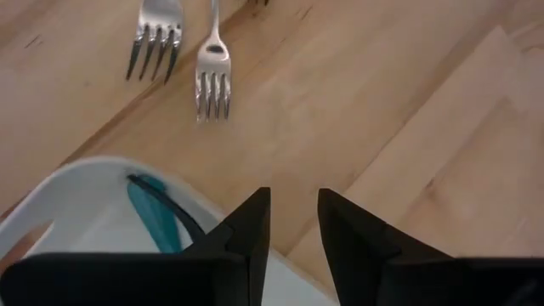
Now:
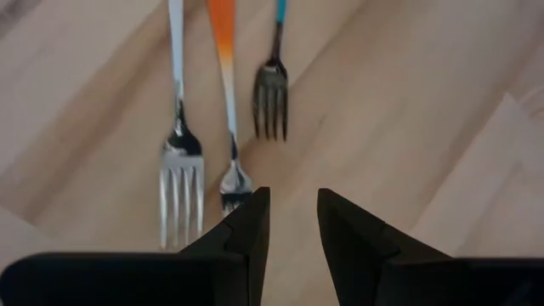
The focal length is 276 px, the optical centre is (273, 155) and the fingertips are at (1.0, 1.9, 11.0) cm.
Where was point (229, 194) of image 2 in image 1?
[206, 61]
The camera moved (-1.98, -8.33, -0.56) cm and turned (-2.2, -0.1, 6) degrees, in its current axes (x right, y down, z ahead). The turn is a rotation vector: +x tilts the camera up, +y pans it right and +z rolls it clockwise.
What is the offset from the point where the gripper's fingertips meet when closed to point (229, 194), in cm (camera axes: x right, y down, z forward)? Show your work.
Same point in image 1: (206, 61)
Lens distortion: small
Without the rotation = (206, 61) rotated by (2.2, 0.1, -6) degrees = (195, 57)
Parallax in y = 57 − 194 = -137 px
Pixels from centre = 57 − 155 = -98 px
Depth = (focal length × move down − pixels from centre × move ahead) / parallax = (276 × (-8.33) − (-98) × (-0.56)) / (-137) = (-2299.08 − 54.88) / (-137) = -2353.96 / (-137) = 17.2 cm
Right of the camera = (x − centre x) × depth / focal length = (229 − 273) × 17.2 / 276 = -2.7 cm
Down from the camera = (y − centre y) × depth / focal length = (194 − 155) × 17.2 / 276 = 2.4 cm
Offset = (right, down, depth) − fingertips = (-2.7, 2.4, 17.2) − (1.0, 1.9, 11.0) = (-3.7, 0.5, 6.2) cm
Would the fingertips close on that exact spot? no
